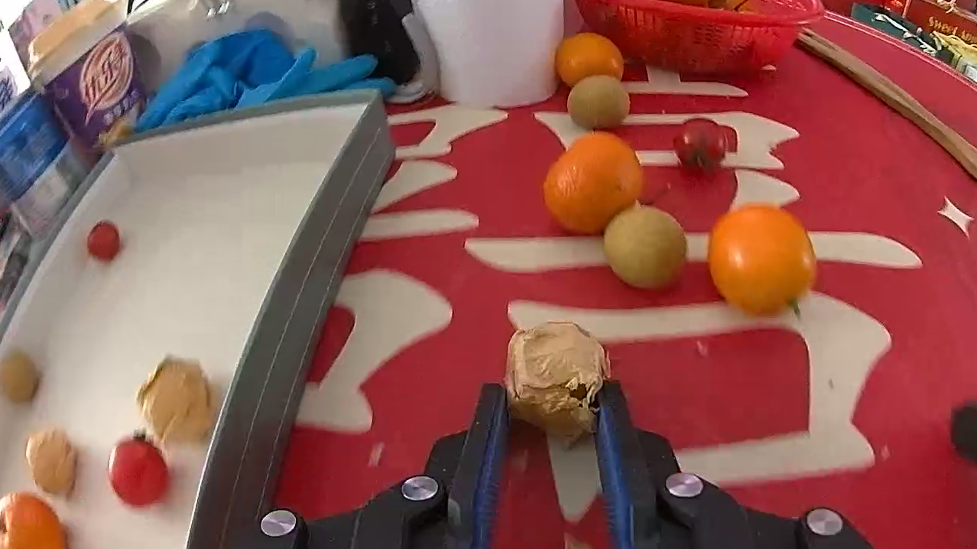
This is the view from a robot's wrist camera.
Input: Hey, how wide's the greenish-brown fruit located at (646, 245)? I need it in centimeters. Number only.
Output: 2.8
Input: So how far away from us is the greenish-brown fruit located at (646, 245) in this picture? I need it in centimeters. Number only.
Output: 14.1
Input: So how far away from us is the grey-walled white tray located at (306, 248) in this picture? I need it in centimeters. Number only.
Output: 13.5
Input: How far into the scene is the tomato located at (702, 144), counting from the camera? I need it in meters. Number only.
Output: 0.176
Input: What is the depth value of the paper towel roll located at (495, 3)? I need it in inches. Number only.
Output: 7.4
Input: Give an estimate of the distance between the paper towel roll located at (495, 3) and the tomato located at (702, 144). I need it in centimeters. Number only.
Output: 11.2
